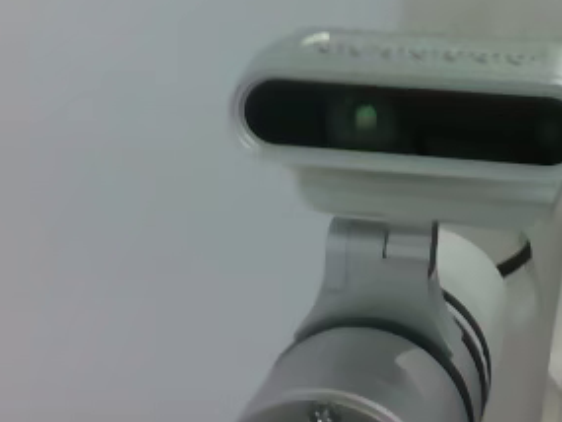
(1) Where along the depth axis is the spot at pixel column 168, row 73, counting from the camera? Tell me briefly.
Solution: Estimated at 71.9 cm.
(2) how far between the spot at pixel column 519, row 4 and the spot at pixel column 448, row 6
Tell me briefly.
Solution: 8.9 cm
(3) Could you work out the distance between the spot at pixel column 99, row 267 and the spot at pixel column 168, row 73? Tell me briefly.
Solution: That's roughly 12.4 cm.
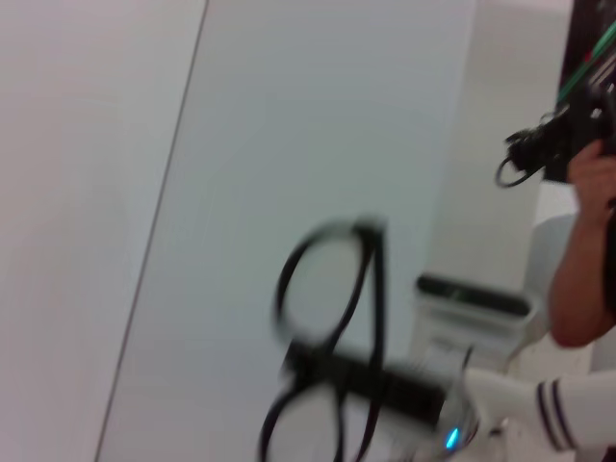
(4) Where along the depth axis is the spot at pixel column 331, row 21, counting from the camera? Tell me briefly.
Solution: Estimated at 83.0 cm.
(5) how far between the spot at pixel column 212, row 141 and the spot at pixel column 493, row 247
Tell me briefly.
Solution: 90.3 cm
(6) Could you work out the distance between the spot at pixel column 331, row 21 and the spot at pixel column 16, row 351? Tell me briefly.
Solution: That's roughly 58.1 cm.
